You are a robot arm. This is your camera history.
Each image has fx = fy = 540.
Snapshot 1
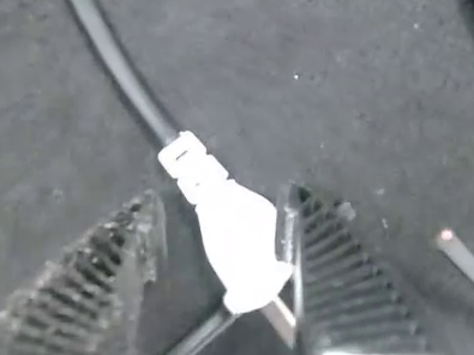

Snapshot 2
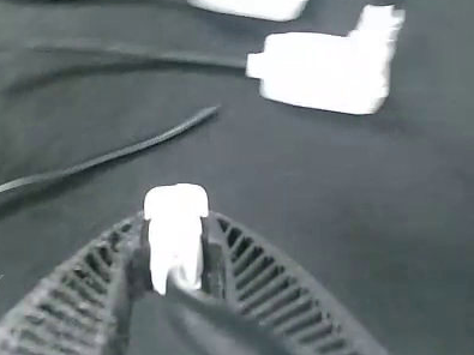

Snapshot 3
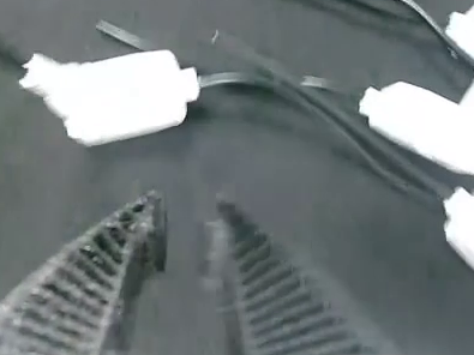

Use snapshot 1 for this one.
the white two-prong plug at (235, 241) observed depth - 12.3 cm.
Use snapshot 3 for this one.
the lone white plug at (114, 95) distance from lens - 23.0 cm.
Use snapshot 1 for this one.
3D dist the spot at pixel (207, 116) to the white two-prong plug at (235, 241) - 2.9 cm.
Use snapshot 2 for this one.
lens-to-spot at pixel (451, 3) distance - 26.6 cm.
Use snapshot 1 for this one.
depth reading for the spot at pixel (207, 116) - 12.3 cm.
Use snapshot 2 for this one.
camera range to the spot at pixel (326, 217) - 23.6 cm.
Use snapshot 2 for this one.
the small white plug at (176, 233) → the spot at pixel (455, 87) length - 18.3 cm.
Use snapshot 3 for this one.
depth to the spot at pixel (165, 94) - 22.8 cm.
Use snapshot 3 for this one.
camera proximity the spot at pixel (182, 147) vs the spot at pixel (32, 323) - The spot at pixel (32, 323).
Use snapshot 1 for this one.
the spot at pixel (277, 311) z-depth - 13.6 cm.
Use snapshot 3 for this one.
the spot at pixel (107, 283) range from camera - 9.9 cm.
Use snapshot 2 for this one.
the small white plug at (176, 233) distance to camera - 12.4 cm.
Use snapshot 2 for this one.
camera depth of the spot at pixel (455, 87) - 25.6 cm.
